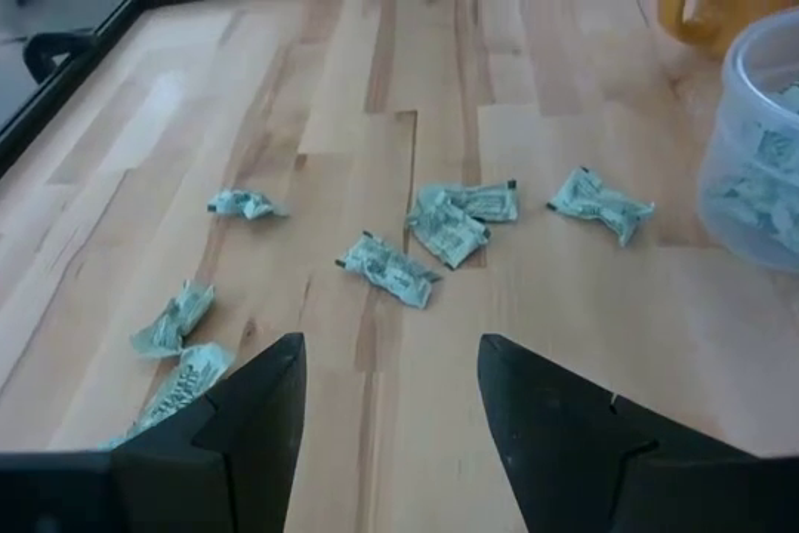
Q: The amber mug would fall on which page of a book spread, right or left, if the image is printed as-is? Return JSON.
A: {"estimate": "right"}
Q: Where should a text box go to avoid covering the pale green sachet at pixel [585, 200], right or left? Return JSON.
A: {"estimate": "left"}
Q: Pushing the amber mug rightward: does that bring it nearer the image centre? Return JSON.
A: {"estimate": "no"}
